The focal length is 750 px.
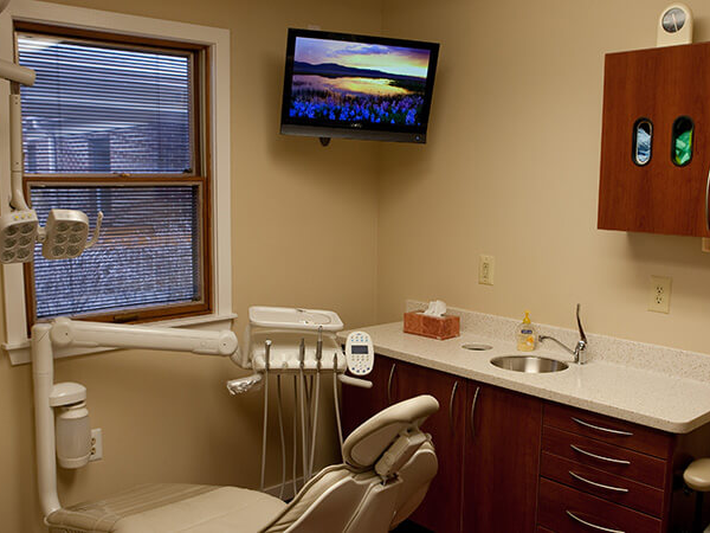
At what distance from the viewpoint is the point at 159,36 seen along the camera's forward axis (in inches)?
116

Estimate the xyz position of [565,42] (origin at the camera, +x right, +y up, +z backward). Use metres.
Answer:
(0.84, 0.89, -2.97)

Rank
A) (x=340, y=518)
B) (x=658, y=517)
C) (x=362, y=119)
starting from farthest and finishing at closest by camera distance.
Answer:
1. (x=362, y=119)
2. (x=658, y=517)
3. (x=340, y=518)

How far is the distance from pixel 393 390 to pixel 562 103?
53.5 inches

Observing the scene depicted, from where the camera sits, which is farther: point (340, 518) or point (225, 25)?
point (225, 25)

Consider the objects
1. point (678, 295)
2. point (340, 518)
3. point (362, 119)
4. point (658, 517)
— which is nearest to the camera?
point (340, 518)

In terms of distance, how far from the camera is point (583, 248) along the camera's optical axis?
2969mm

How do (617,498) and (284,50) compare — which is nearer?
(617,498)

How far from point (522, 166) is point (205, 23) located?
1.46 metres

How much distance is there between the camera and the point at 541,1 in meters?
3.06

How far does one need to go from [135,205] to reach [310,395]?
4.05 feet

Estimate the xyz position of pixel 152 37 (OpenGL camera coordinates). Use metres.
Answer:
(-0.80, 0.91, -2.95)

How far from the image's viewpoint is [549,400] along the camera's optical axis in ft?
8.33

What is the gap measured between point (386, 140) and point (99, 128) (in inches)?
47.9

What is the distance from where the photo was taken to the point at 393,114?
3323mm

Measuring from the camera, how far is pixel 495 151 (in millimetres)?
3282

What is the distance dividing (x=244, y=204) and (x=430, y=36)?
1196mm

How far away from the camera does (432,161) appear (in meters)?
3.57

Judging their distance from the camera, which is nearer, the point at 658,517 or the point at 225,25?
the point at 658,517

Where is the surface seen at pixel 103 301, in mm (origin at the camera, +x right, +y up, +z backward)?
(-1015, -141, -3003)

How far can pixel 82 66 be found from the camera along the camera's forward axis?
2.84m

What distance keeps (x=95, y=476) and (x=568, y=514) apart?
1823 mm

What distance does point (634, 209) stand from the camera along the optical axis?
255 cm
